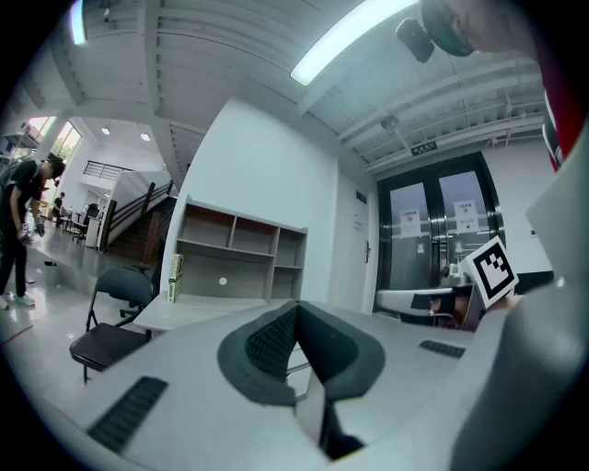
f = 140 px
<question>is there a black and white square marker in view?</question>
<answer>Yes, there's one on the right side.</answer>
<question>Please tell me the depth of the spot at pixel column 215, row 143 as seen from the camera. Use a full sentence.</question>
<answer>Seen from the camera, the spot at pixel column 215, row 143 lies at a depth of 0.81m.</answer>
<question>is the spot at pixel column 317, row 155 further away than 2m from cam</question>
<answer>No.</answer>
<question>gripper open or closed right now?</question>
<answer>Partly open</answer>
<question>Measure how far the point at column 172, row 277 and the spot at pixel column 263, row 143 are from each other. Use a full sentence.</question>
<answer>A straight line from the point at column 172, row 277 to the spot at pixel column 263, row 143 would be 1.13m long.</answer>
<question>For this image, determine the depth of the point at column 172, row 277. Use a full sentence.</question>
<answer>The distance from the camera to the point at column 172, row 277 is 0.52m.</answer>
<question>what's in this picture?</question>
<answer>A fisheye view from a gripper in a bright indoor space, with a desk and shelf unit, a black folding chair, dark-framed double doors, stairs and a person standing on the left.</answer>
